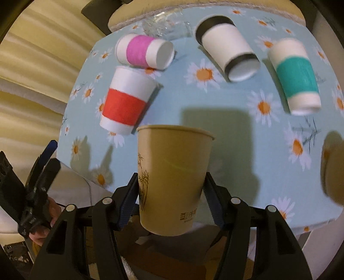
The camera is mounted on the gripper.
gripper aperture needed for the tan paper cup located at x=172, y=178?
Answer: about 52 mm
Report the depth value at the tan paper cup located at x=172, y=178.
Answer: about 86 mm
